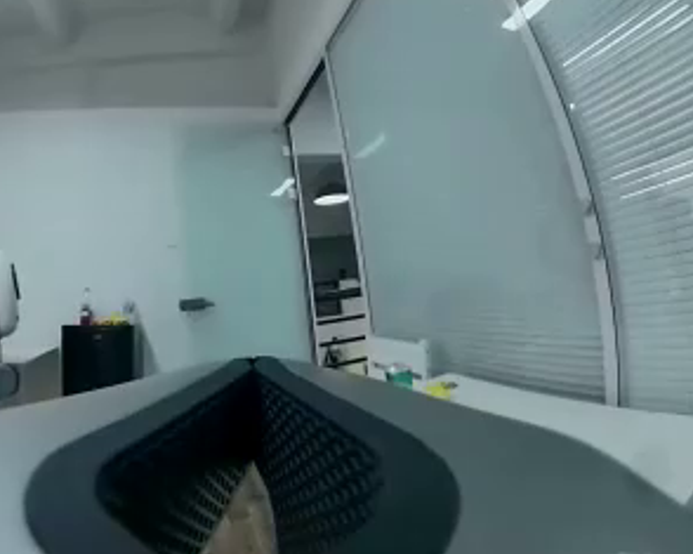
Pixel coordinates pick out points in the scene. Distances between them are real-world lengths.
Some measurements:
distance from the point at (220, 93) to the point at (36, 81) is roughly 1.59 meters
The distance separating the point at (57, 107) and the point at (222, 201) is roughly 1.57 meters.
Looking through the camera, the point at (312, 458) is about 0.09 meters away.
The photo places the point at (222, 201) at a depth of 2.46 meters.
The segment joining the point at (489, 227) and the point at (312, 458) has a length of 1.11 meters.
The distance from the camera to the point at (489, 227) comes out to 1.09 meters.
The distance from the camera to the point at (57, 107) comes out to 1.93 meters.
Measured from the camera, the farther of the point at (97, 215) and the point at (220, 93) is the point at (220, 93).
